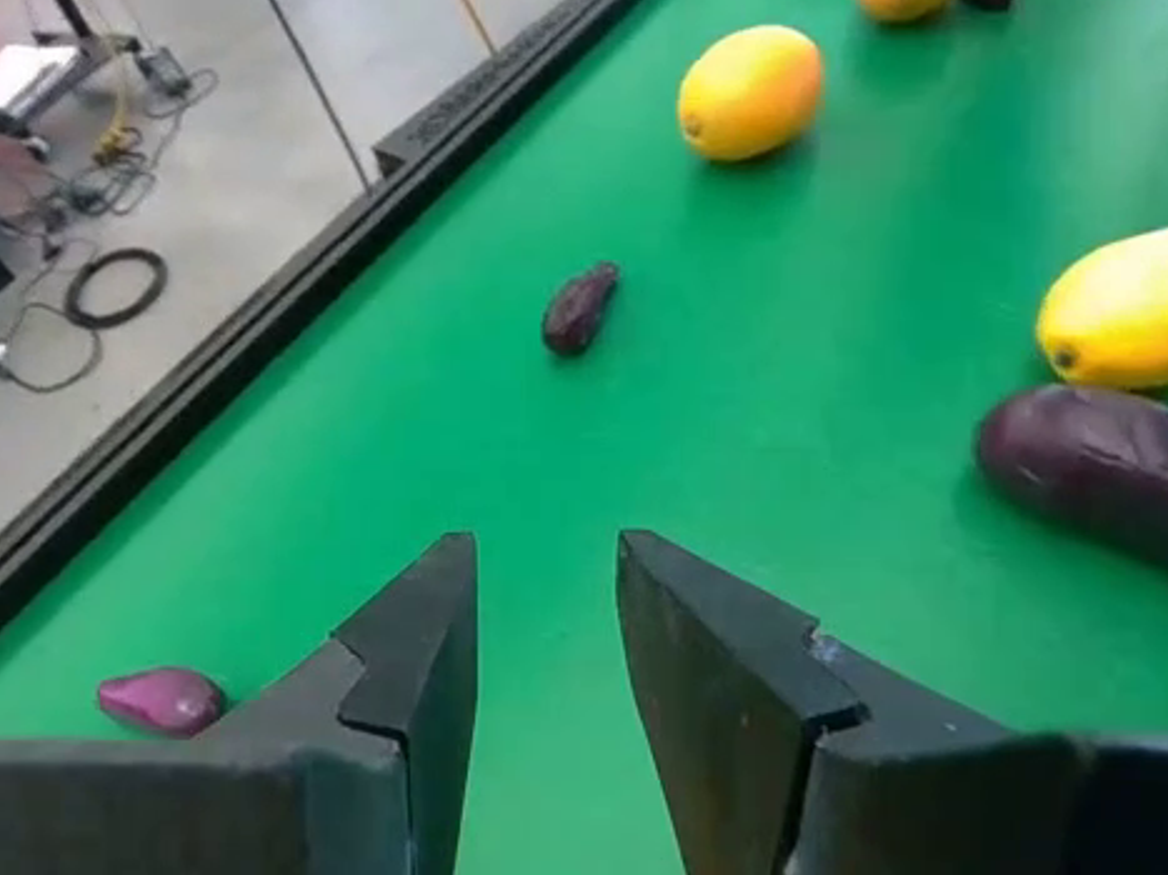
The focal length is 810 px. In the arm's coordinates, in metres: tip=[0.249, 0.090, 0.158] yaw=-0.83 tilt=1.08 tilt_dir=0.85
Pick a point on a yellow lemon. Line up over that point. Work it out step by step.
Yellow lemon: at (1151, 306)
Spot straight below the gripper: below the picture
Error right in the picture ≈ 0.193 m
Error up in the picture ≈ 0.146 m
Picture right, in the arm's axes = (cos(yaw), sin(yaw)) = (cos(-0.83), sin(-0.83)) = (0.675, -0.738)
Picture up, in the arm's axes = (-sin(yaw), cos(yaw)) = (0.738, 0.675)
Move = error right × picture right + error up × picture up = 0.193 × (0.675, -0.738) + 0.146 × (0.738, 0.675) = (0.238, -0.044) m
Goal = tip + move = (0.249, 0.090) + (0.238, -0.044) = (0.487, 0.046) m
Length of the move = √(0.238² + (-0.044)²) = 0.242 m
Lined up before moving (within 0.02 m)? 0.242 ≥ 0.02, so no
